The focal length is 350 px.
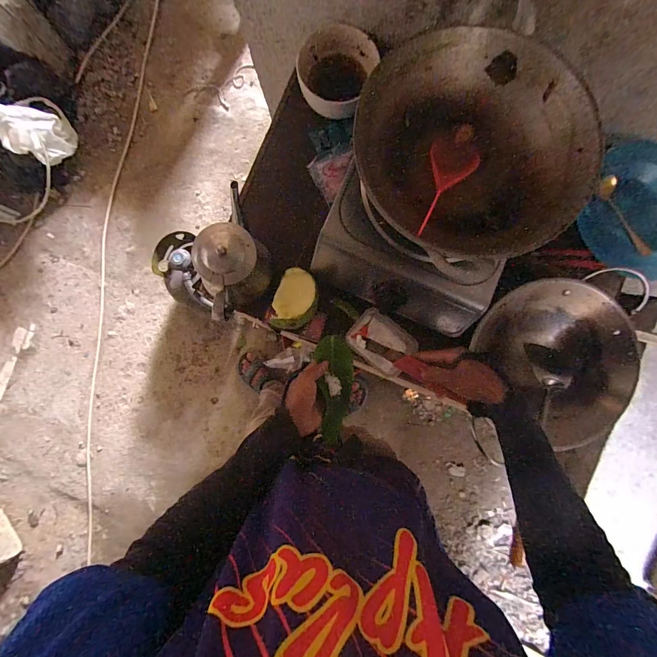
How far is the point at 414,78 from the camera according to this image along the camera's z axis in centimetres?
47.5

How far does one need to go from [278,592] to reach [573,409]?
57.1 cm

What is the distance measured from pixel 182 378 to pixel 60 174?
3.006 feet

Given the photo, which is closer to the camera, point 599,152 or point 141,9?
point 599,152

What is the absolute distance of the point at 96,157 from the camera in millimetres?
1370

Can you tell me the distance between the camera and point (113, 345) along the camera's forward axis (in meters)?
1.377

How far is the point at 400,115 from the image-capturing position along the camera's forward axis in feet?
1.628

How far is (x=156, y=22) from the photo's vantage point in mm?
1378

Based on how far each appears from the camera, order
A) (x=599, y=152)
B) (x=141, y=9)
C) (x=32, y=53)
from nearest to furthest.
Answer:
(x=599, y=152), (x=32, y=53), (x=141, y=9)

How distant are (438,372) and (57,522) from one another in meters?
1.702

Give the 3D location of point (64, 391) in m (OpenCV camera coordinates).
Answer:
(-1.049, 0.250, 1.381)

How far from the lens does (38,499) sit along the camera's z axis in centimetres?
141.2

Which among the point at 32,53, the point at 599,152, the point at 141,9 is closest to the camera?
the point at 599,152

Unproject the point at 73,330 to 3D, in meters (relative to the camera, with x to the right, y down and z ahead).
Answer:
(-1.025, 0.007, 1.394)

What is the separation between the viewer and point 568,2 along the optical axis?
1.354 ft

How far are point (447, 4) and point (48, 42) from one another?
1.513 m

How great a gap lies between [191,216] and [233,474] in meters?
1.233

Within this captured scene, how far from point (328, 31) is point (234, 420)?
1217mm

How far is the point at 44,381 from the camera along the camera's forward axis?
4.593ft

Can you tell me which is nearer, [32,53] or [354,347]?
[354,347]

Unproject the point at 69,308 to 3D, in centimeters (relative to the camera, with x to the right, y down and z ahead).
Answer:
(-103.8, -7.9, 139.2)

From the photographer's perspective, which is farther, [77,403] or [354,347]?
[77,403]

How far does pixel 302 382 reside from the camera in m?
0.500
